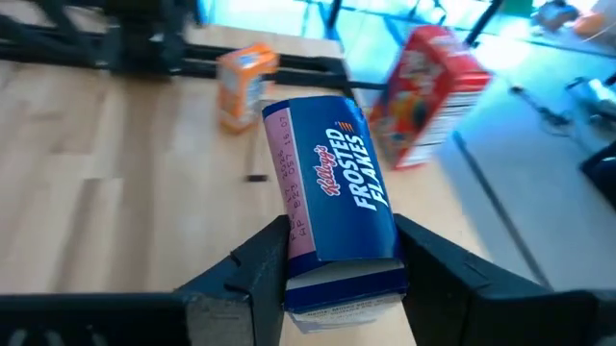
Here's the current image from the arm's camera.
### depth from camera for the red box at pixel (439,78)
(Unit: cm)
That's 25.4 centimetres.

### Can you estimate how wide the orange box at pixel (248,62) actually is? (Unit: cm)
That'd be about 7.0 centimetres.

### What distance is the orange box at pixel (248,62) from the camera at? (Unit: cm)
Estimated at 41.8 centimetres.

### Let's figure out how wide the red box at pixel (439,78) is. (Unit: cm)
That'd be about 7.6 centimetres.

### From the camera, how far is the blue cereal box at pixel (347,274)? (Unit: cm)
8.7 centimetres.

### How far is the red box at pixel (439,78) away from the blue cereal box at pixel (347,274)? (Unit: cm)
Somewhere around 21.9 centimetres.

